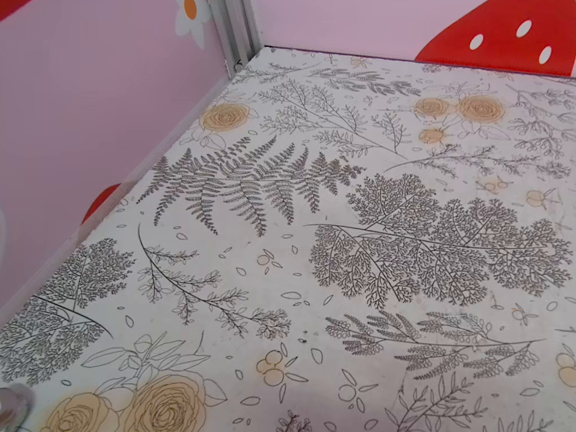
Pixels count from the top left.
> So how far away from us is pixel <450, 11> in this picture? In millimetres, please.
Approx. 368 millimetres.
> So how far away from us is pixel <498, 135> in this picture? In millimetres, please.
Approx. 280 millimetres.
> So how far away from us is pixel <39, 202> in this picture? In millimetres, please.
Approx. 319 millimetres.
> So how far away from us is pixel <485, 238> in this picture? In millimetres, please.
Approx. 215 millimetres.
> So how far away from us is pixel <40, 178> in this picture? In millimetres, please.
Approx. 319 millimetres.
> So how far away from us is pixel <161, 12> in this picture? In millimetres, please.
Approx. 396 millimetres.
